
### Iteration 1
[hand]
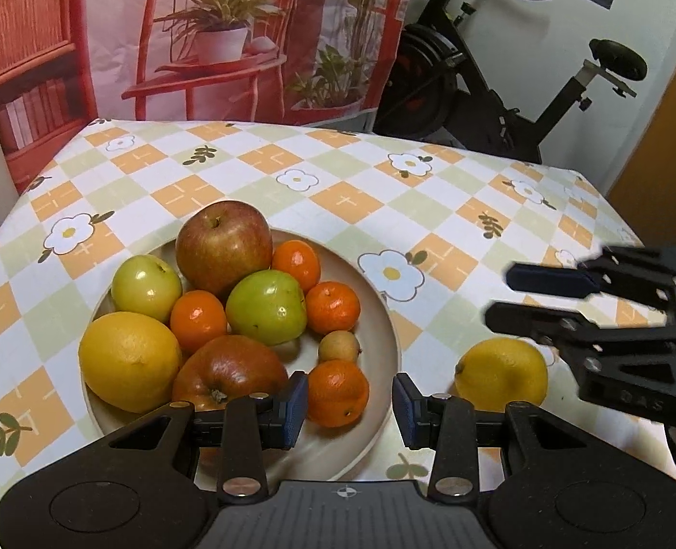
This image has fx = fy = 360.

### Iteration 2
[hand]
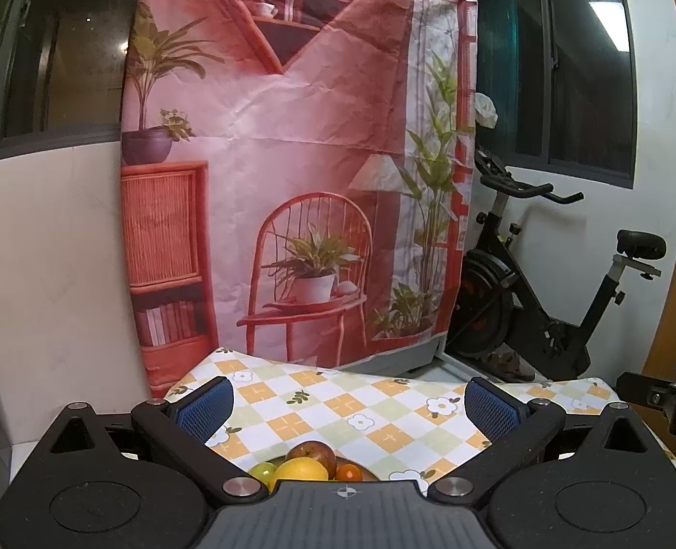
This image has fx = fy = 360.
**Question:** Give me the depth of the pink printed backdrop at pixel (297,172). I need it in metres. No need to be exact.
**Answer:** About 0.95 metres from the camera.

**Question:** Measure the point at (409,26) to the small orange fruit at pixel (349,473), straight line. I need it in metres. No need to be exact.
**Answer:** Best guess: 1.28 metres.

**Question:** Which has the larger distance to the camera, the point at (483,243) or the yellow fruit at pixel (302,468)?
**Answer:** The more distant is the point at (483,243).

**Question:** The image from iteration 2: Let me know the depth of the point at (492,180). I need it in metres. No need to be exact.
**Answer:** 1.22 metres, roughly.

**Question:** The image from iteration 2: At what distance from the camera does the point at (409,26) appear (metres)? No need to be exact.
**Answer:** I'd estimate 1.01 metres.

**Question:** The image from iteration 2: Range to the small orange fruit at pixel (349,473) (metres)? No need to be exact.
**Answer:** Estimated at 0.40 metres.

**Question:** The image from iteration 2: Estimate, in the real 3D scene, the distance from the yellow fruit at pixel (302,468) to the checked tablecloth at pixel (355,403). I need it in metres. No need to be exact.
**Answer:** They're about 0.27 metres apart.

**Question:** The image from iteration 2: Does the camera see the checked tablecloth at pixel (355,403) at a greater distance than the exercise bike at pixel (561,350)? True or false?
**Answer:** False

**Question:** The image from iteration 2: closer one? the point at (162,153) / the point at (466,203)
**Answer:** The nearer one is the point at (162,153).

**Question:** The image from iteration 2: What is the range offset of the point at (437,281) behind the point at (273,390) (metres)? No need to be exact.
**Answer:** It's 0.80 metres farther away.

